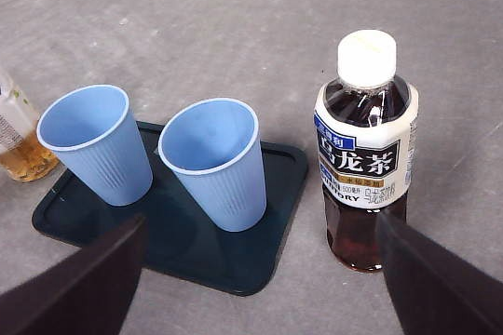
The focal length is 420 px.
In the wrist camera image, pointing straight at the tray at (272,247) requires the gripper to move down.
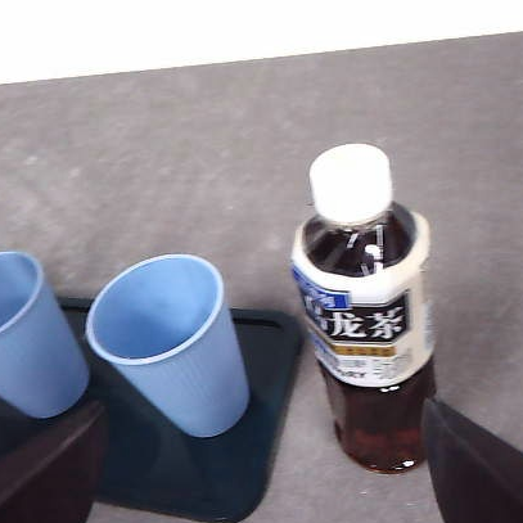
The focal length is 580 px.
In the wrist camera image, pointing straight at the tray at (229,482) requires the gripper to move down.
